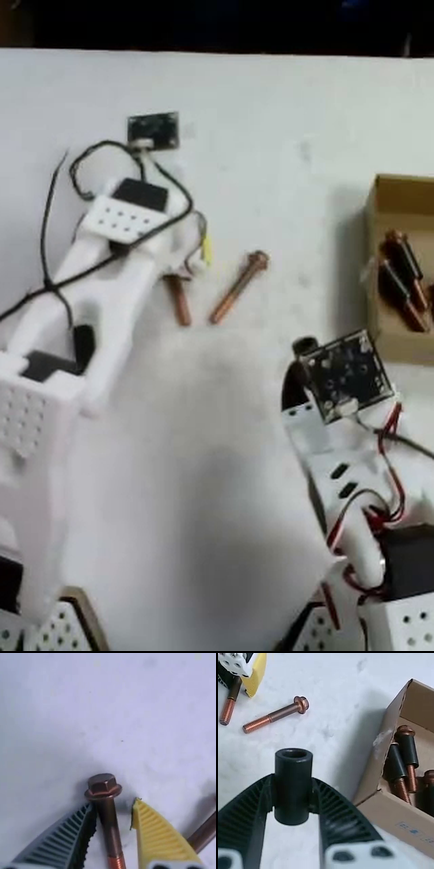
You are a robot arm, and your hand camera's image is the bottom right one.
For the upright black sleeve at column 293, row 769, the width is 0.021m.
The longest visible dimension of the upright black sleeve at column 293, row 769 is 0.044m.
